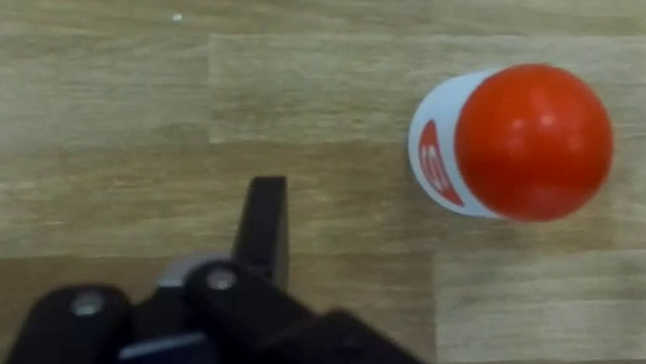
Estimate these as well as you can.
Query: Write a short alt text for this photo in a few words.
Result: White object with rounded red top beside gripper
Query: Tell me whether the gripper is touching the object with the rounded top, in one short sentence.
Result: No, the gripper isn't touching it.
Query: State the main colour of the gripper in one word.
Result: Black
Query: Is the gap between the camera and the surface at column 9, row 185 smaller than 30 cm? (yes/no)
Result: yes
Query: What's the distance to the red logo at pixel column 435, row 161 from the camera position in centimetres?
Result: 15.5 cm, roughly.
